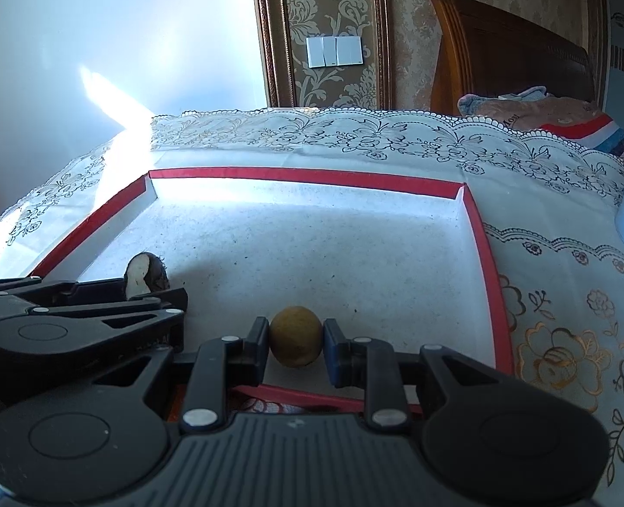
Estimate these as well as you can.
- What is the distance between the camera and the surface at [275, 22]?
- The surface at [275, 22] sits about 665 millimeters away.
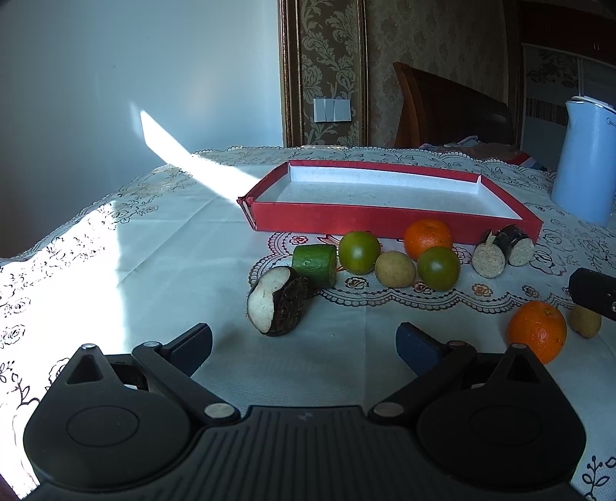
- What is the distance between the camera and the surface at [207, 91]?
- The surface at [207, 91] sits about 768 millimeters away.
